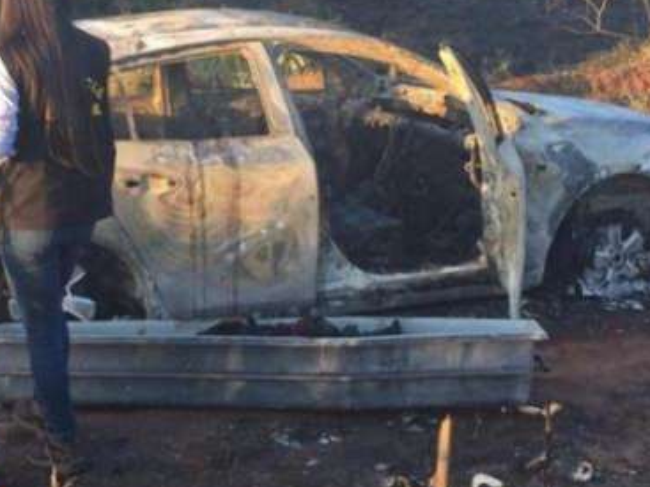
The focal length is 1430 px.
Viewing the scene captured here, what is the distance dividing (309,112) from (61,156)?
284 centimetres

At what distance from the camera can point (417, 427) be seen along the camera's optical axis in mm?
5868

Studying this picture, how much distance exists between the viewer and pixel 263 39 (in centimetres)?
674

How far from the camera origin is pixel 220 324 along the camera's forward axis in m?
6.04

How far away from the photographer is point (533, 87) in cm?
1550

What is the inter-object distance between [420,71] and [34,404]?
2832mm

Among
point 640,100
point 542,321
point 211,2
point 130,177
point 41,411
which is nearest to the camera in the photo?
point 41,411

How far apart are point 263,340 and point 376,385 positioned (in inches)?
19.9

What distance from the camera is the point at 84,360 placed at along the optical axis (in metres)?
5.77

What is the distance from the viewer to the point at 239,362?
19.0ft

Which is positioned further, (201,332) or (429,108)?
(429,108)

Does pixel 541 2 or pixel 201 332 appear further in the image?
pixel 541 2

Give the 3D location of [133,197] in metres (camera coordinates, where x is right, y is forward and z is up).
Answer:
(-0.84, 6.25, 0.20)

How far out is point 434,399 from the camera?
5888 millimetres

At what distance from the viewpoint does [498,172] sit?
6834 millimetres

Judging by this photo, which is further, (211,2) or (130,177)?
(211,2)

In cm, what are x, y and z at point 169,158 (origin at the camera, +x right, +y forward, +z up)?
(-69, 630, 38)

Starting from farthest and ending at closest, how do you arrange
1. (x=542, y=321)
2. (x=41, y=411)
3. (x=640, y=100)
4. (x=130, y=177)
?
1. (x=640, y=100)
2. (x=542, y=321)
3. (x=130, y=177)
4. (x=41, y=411)

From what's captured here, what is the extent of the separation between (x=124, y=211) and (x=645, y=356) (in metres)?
2.65

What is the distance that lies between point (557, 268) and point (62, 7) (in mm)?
3673

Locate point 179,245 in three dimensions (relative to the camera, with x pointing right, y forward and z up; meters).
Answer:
(-0.65, 6.36, -0.01)

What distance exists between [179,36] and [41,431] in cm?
213

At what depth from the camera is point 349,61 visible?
25.4 ft
